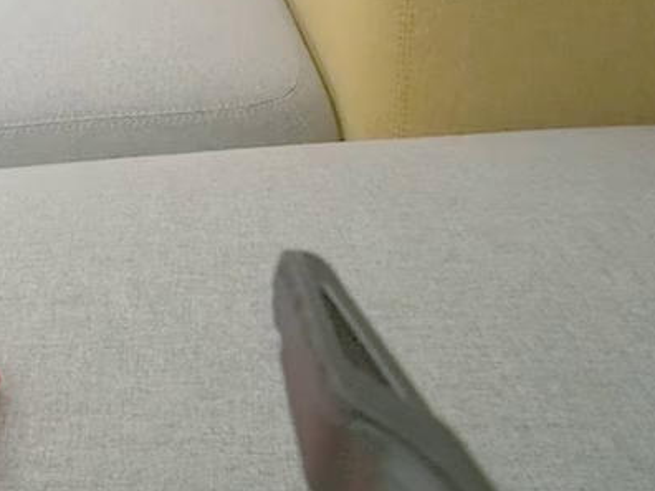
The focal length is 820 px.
What is the depth value of the point at 493,19? Report lengths in mm.
=> 629
What's the spatial distance between the point at 493,19 and the point at 344,32? Report lengths in mm.
=> 144
Measure how far the point at 439,50 and the point at 205,318 are from each other. Report lengths in mm.
=> 361
Find the distance between the point at 344,32 and the camera. Report lengths in mm.
=> 730
How far is the point at 561,480 located from the point at 444,116? Report lengths in mm.
=> 406
Can you tell how far the point at 290,61 is from the camera? Report lengths in mm.
=> 774
